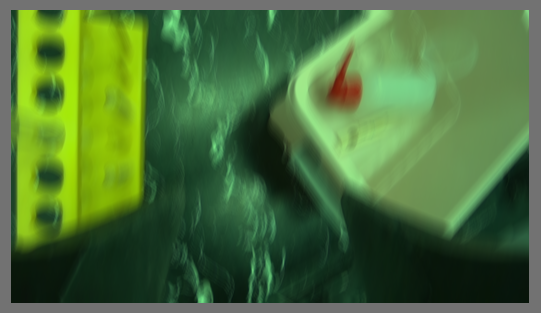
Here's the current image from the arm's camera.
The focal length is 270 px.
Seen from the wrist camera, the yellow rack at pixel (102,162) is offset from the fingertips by 17 cm left.
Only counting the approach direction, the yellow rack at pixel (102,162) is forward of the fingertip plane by 9 cm.
